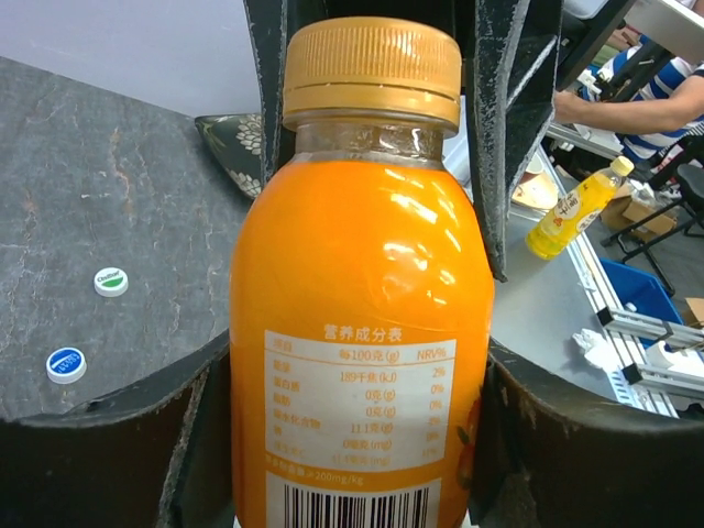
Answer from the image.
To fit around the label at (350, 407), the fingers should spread 2.5 cm.
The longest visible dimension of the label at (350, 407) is 3.7 cm.
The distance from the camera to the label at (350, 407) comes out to 8.1 cm.
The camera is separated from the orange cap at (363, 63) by 8.2 cm.
